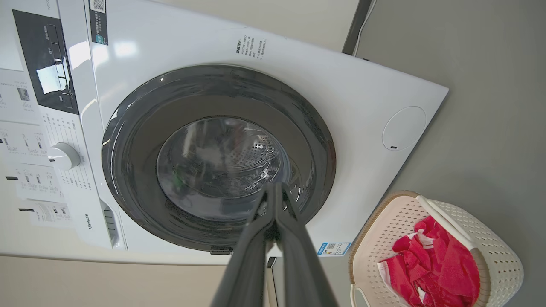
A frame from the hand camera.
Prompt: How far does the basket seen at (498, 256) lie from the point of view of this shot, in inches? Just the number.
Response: 10.8

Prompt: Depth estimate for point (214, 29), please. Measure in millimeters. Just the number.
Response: 351

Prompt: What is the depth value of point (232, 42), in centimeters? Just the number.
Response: 36.3

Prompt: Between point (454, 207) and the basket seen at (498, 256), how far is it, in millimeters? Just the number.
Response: 132

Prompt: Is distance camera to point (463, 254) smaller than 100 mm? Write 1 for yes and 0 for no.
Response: 0

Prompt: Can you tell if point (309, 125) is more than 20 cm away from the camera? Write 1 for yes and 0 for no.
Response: 1

